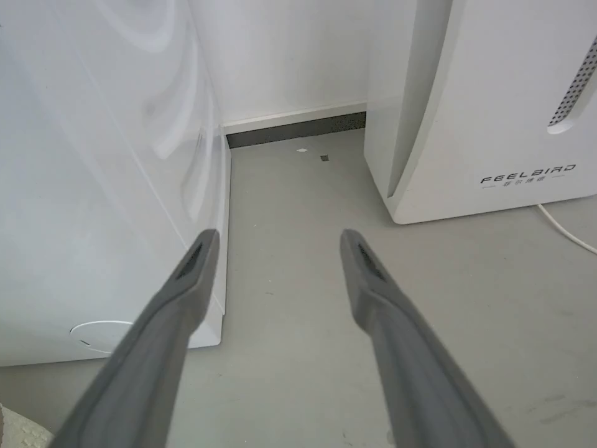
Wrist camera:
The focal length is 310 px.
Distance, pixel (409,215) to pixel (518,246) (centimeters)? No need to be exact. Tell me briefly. Straight line: 18cm.
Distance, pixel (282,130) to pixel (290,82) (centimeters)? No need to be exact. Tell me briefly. Straight line: 12cm.
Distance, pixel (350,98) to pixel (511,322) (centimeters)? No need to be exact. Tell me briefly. Straight line: 53cm.
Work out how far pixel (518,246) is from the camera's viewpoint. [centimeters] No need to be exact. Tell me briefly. Roughly 51cm from the viewpoint.
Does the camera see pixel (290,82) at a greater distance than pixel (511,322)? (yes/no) yes
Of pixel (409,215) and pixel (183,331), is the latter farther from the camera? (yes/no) no
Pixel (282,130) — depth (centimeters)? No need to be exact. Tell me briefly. It's 76cm away.
